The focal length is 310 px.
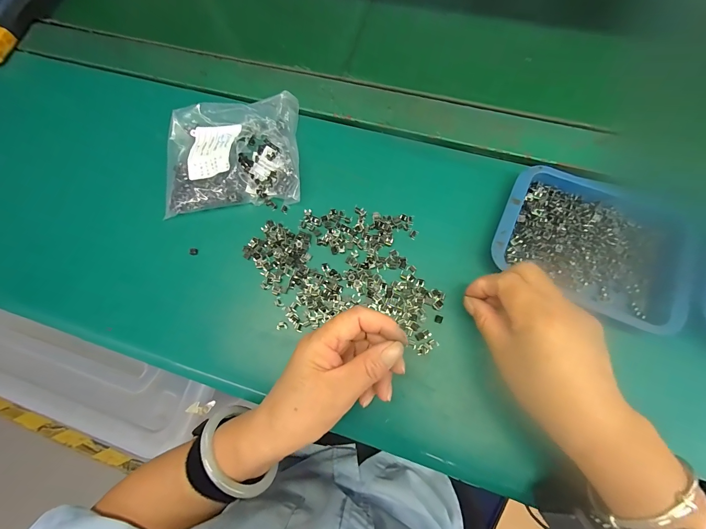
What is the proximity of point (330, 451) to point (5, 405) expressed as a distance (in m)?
1.298

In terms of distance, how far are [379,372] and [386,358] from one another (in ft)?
0.034

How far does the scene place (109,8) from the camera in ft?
1.820

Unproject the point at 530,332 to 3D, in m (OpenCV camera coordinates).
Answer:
(0.115, 0.044, 0.203)

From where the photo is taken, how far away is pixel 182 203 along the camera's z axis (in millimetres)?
324

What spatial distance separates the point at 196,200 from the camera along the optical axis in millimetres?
326

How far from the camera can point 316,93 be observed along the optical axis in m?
0.367

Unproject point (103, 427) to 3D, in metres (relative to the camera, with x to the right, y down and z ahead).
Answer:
(-0.502, 0.329, 0.632)

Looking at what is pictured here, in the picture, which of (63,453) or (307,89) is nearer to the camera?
(307,89)

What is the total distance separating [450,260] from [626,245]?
0.513ft

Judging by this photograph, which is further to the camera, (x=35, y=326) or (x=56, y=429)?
(x=56, y=429)

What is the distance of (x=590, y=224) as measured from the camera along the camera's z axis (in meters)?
0.292

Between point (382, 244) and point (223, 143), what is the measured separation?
19.7cm

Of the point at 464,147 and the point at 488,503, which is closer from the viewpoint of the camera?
the point at 464,147

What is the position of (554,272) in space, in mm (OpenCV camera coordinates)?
(183, 7, 287)

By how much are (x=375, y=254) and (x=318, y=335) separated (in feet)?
0.365

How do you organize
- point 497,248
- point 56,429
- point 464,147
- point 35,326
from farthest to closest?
point 56,429
point 35,326
point 464,147
point 497,248

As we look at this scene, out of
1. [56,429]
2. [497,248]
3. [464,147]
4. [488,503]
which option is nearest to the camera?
[497,248]

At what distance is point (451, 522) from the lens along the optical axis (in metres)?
0.368

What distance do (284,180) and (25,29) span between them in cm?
46.8

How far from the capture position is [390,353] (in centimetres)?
22.5

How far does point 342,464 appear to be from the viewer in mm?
384

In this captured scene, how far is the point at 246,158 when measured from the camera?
34.7 cm
